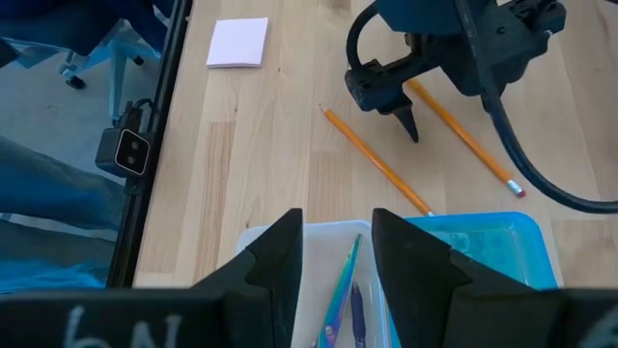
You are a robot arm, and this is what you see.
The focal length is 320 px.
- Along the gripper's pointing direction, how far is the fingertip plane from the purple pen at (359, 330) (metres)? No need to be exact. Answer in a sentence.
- Along where the gripper points, the separation between its tips and the purple pen at (359, 330) is 0.12 m.
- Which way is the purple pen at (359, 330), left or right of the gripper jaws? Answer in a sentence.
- Relative to my fingers, the purple pen at (359, 330) is on my right.
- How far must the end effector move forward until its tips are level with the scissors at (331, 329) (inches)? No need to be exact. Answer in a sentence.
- The approach depth from the fingertips to the scissors at (331, 329) is about 5 in.
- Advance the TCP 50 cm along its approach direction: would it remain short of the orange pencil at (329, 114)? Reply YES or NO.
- NO
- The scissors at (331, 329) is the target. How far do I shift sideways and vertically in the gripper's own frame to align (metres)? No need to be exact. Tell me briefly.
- Shift 0.01 m to the right and 0.17 m down.
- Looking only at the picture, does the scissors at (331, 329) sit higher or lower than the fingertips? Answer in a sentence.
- In the picture, the scissors at (331, 329) appears lower than the fingertips.
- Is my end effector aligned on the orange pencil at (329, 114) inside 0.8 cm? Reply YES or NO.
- NO
